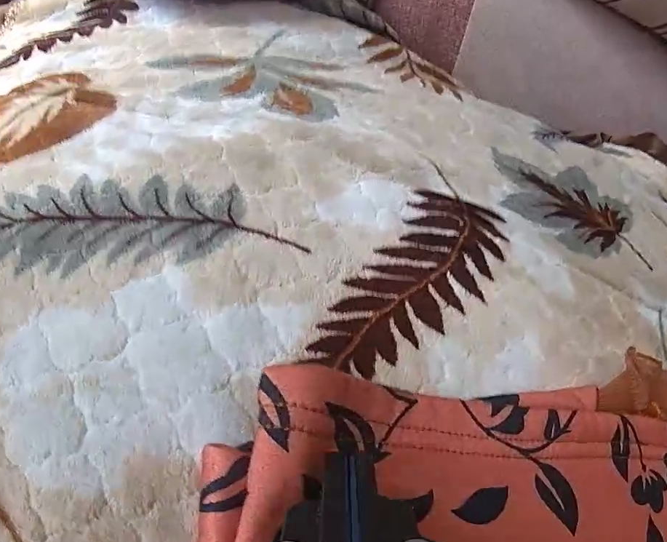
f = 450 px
> Find the cream plush blanket. Give the pixel, then the depth in cm. Not visible? Then just say "can't see it".
(140, 313), 17.0 centimeters
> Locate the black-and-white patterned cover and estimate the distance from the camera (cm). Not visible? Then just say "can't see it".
can't see it
> Under 20 centimeters from the camera, the point at (525, 193)? Answer yes or no.
No.
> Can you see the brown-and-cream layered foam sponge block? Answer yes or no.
No.
